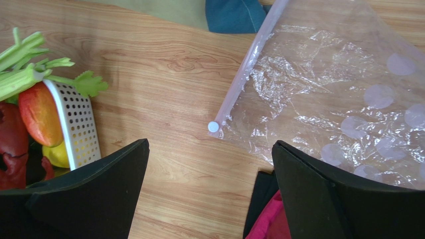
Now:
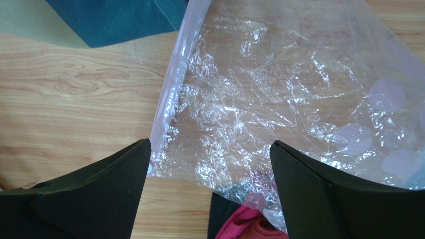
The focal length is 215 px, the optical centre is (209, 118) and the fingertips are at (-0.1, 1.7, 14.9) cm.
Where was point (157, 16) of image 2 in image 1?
[248, 21]
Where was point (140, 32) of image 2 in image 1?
[236, 28]
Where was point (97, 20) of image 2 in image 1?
[216, 15]
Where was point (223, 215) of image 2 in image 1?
[264, 197]
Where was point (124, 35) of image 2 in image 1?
[226, 28]
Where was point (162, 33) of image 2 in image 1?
[247, 34]
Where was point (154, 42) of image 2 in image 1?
[240, 40]
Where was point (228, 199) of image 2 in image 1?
[271, 177]
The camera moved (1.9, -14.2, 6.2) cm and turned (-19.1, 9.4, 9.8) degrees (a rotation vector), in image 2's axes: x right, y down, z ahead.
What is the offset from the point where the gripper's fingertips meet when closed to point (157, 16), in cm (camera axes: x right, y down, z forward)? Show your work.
Same point in image 1: (248, 21)
Lens distortion: small
Without the rotation = (248, 21) rotated by (19.1, -9.4, -9.8) degrees = (189, -87)
Parallax in y = -87 − 16 = -103 px
Pixels from centre = -87 − 118 = -205 px
Depth = (focal length × move down − pixels from centre × move ahead) ÷ parallax = (215 × (-14.2) − (-205) × 6.2) ÷ (-103) = (-3053 − (-1271)) ÷ (-103) = -1782 ÷ (-103) = 17.3 cm
Right of the camera = (x − centre x) × depth ÷ focal length = (157 − 209) × 17.3 ÷ 215 = -4.2 cm
Down from the camera = (y − centre y) × depth ÷ focal length = (16 − 118) × 17.3 ÷ 215 = -8.2 cm
From the fingertips = (right, down, depth) − fingertips = (-4.2, -8.2, 17.3) − (-0.1, 1.7, 14.9) = (-4.1, -9.9, 2.4) cm
Between the fingers? no
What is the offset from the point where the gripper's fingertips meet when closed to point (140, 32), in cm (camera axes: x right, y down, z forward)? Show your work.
Same point in image 1: (236, 28)
Lens distortion: small
Without the rotation = (236, 28) rotated by (19.1, -9.4, -9.8) degrees = (176, -75)
Parallax in y = -75 − 32 = -107 px
Pixels from centre = -75 − 118 = -193 px
Depth = (focal length × move down − pixels from centre × move ahead) ÷ parallax = (215 × (-14.2) − (-193) × 6.2) ÷ (-107) = (-3053 − (-1196.6)) ÷ (-107) = -1856.4 ÷ (-107) = 17.3 cm
Right of the camera = (x − centre x) × depth ÷ focal length = (140 − 209) × 17.3 ÷ 215 = -5.6 cm
Down from the camera = (y − centre y) × depth ÷ focal length = (32 − 118) × 17.3 ÷ 215 = -6.9 cm
From the fingertips = (right, down, depth) − fingertips = (-5.6, -6.9, 17.3) − (-0.1, 1.7, 14.9) = (-5.5, -8.6, 2.4) cm
Between the fingers? no
